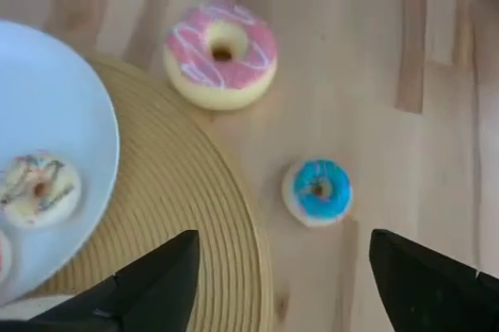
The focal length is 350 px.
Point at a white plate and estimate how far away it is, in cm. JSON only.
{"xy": [17, 100], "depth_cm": 23.4}
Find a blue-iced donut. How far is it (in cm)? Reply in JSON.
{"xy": [318, 186], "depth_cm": 24.1}
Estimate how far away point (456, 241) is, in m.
0.256
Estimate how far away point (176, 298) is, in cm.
8.2
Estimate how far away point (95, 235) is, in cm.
22.9
